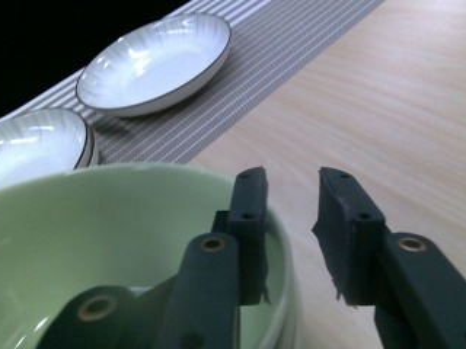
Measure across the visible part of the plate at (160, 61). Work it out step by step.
Actual size ≈ 17.4 cm
Opposite edges: (83, 102), (230, 29)
Apparent size = sqrt((230 - 83)^2 + (102 - 29)^2) = 164 px
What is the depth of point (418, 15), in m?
0.33
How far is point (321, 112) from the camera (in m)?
0.27
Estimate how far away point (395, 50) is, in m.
0.30
